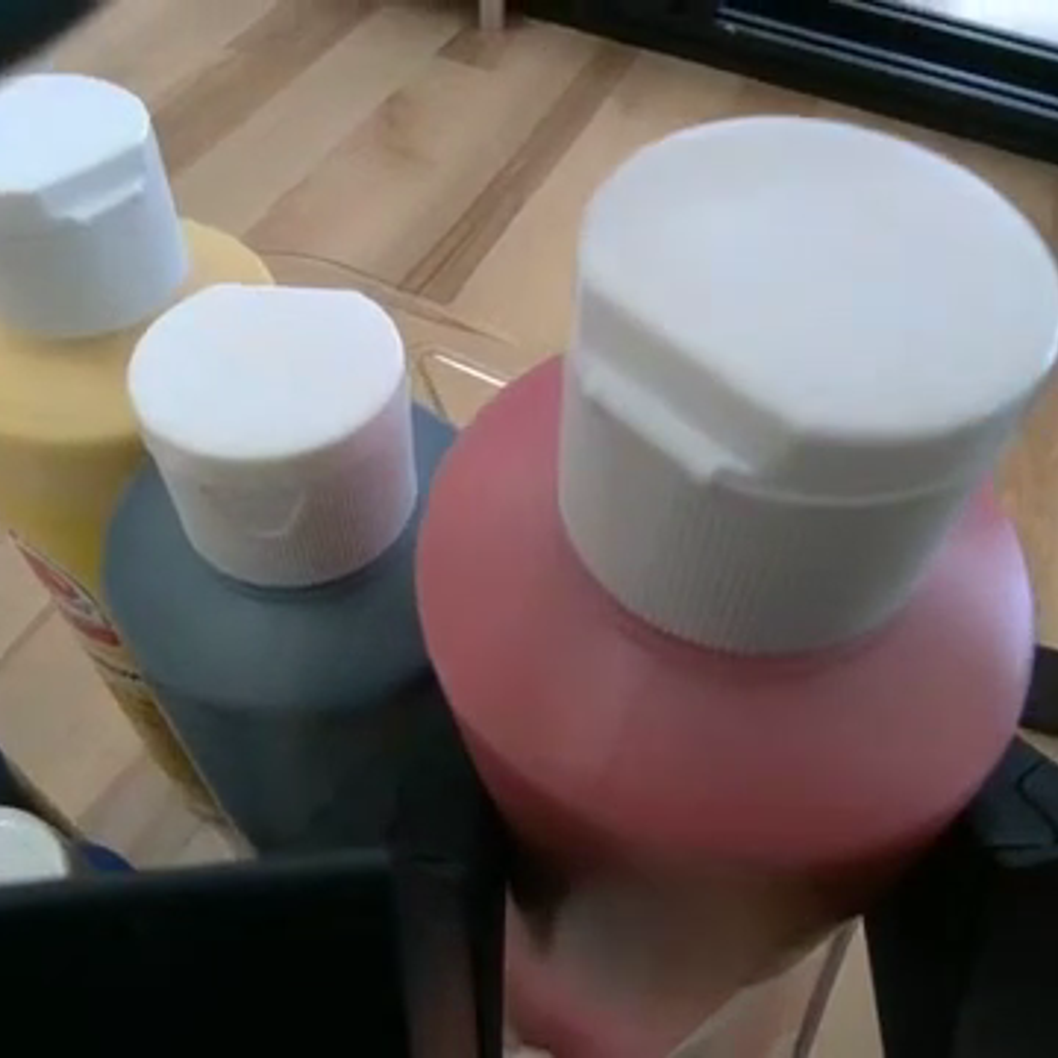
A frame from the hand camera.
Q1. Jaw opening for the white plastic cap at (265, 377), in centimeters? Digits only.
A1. 2.6

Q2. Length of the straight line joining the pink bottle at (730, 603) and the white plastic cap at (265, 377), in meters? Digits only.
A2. 0.058

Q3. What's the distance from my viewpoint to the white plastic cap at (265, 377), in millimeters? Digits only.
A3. 96

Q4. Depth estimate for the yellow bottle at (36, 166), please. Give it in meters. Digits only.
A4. 0.109

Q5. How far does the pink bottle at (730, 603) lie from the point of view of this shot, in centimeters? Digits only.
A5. 6.1

